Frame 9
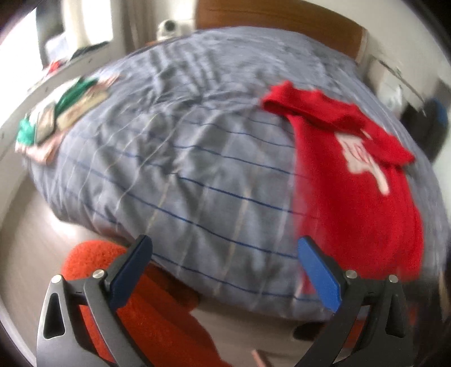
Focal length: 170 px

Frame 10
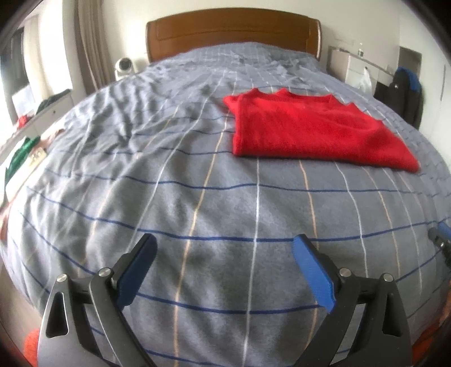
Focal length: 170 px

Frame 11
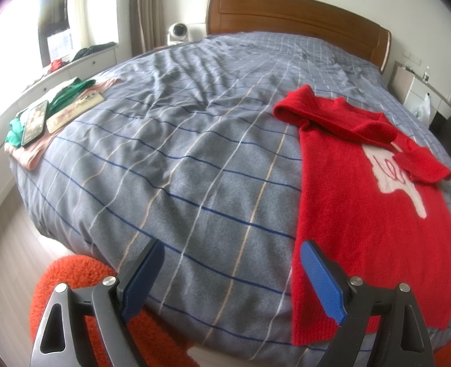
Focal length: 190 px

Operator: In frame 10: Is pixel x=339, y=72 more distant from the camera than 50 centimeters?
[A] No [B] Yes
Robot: B
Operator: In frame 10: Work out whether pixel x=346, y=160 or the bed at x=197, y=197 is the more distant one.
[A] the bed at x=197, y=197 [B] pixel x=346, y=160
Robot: B
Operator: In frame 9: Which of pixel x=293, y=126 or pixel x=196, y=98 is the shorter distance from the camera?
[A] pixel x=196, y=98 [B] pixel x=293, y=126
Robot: B
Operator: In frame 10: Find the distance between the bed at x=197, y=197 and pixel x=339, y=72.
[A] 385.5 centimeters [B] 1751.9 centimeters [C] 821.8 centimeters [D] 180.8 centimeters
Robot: D
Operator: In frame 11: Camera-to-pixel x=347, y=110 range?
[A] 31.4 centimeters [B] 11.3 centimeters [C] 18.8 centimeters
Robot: A
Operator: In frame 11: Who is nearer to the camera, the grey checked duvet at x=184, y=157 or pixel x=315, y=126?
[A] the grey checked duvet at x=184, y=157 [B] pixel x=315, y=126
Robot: A
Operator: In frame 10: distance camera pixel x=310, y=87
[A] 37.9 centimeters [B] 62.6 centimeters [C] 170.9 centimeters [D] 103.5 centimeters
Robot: A
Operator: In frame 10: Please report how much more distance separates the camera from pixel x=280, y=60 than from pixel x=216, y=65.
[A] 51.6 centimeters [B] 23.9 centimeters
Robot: B
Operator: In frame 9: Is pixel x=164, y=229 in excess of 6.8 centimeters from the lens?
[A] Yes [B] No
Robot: A
